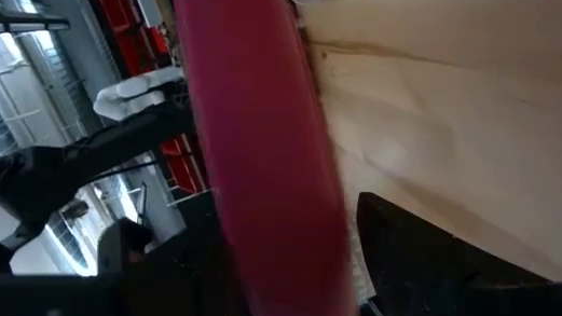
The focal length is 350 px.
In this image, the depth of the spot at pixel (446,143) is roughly 0.264 m.
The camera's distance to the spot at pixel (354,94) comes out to 0.379 m.
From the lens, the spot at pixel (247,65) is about 0.080 m away.
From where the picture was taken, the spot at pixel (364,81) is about 0.347 m away.
